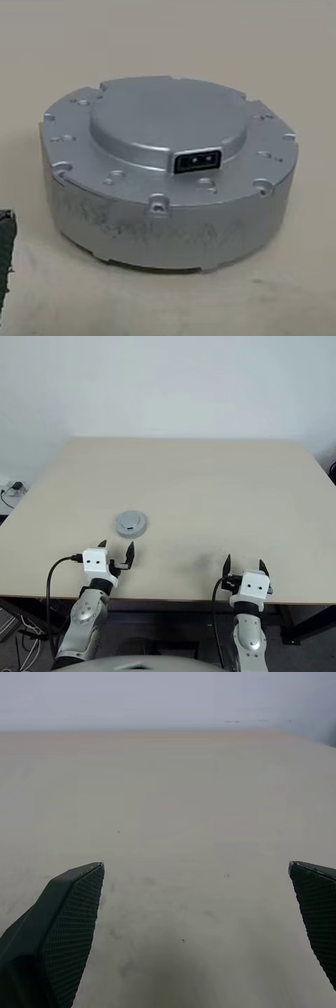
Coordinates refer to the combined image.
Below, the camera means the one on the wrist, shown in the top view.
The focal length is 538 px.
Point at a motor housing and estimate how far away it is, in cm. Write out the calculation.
Position in the image: (170, 175)
Opposite edges: (45, 173), (294, 173)
Size in pixels = 294 − 45 = 249 px
Physical size ≈ 8.4 cm
Depth = focal length × physical size ÷ size in pixels = 538 × 8.4 ÷ 249 = 18.1 cm
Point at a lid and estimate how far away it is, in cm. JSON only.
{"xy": [172, 119], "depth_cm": 18.9}
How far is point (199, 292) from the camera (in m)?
0.181
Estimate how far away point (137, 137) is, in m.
0.178
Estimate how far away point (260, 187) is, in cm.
17.4
